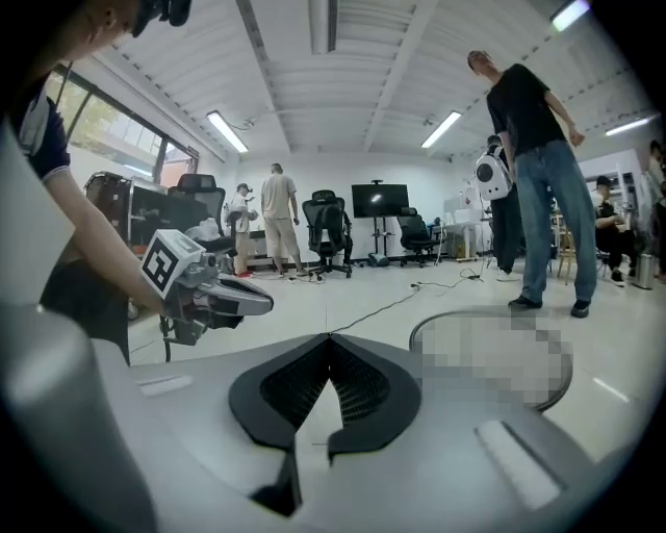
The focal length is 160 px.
Input: What is the depth value of the point at (x=390, y=272)?
a: 1.16 m
b: 4.24 m
c: 2.22 m
Output: c
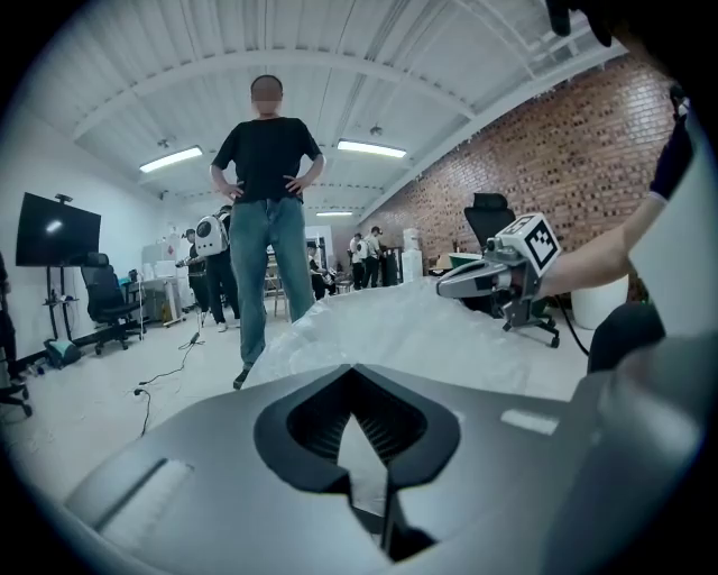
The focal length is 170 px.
Input: What is the depth value of the point at (x=240, y=285)?
a: 0.36 m
b: 0.70 m
Output: b
